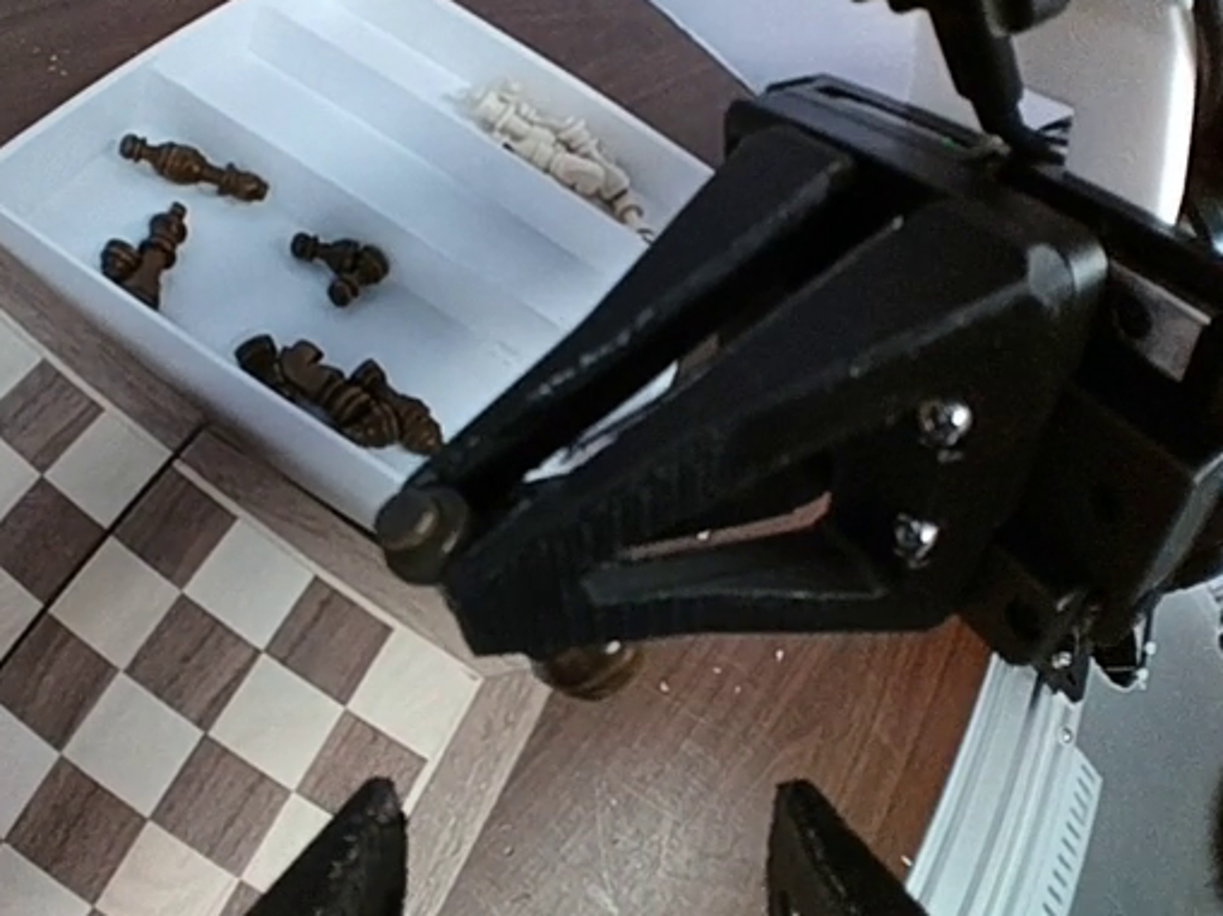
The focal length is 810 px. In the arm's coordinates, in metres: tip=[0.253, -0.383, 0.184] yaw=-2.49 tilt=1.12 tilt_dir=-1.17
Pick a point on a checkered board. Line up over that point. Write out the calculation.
Checkered board: pixel (87, 703)
Going straight down, the gripper lands at: (355, 863)
Error right in the image ≈ -0.083 m
Error up in the image ≈ 0.030 m
Image right, in the arm's axes = (cos(yaw), sin(yaw)) = (cos(-2.49), sin(-2.49)) = (-0.795, -0.606)
Image up, in the arm's axes = (-sin(yaw), cos(yaw)) = (0.606, -0.795)
Move = error right × image right + error up × image up = -0.083 × (-0.795, -0.606) + 0.030 × (0.606, -0.795) = (0.084, 0.026) m
Goal = tip + move = (0.253, -0.383) + (0.084, 0.026) = (0.337, -0.357) m
Distance to move = √(0.084² + 0.026²) = 0.088 m
Lined up before moving (within 0.02 m)? 0.088 ≥ 0.02, so no
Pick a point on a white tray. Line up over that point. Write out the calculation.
White tray: pixel (323, 82)
Going straight down, the gripper lands at: (355, 863)
Error right in the image ≈ -0.075 m
Error up in the image ≈ 0.337 m
Image right, in the arm's axes = (cos(yaw), sin(yaw)) = (cos(-2.49), sin(-2.49)) = (-0.795, -0.606)
Image up, in the arm's axes = (-sin(yaw), cos(yaw)) = (0.606, -0.795)
Move = error right × image right + error up × image up = -0.075 × (-0.795, -0.606) + 0.337 × (0.606, -0.795) = (0.264, -0.222) m
Goal = tip + move = (0.253, -0.383) + (0.264, -0.222) = (0.517, -0.605) m
Distance to move = √(0.264² + (-0.222)²) = 0.345 m
Lined up before moving (within 0.02 m)? 0.345 ≥ 0.02, so no
